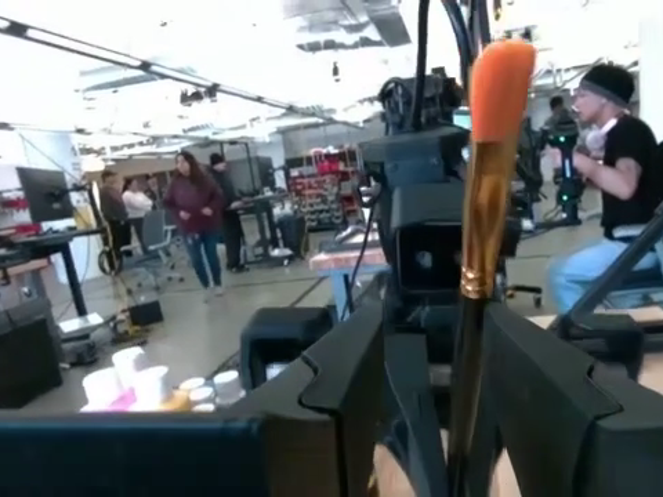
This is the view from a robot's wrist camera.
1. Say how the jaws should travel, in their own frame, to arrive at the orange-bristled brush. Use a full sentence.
Expressed in the hand's own frame, the displacement to the orange-bristled brush is 1.0 centimetres to the right, 6.0 centimetres up and 0.5 centimetres back.
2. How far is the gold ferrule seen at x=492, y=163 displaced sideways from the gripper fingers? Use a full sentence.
The TCP must translate sideways to align with the gold ferrule seen at x=492, y=163, by 1.0 centimetres to the right.
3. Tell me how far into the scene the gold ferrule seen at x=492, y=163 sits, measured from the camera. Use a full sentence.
From the viewpoint of this photo, the gold ferrule seen at x=492, y=163 is 9.3 centimetres away.
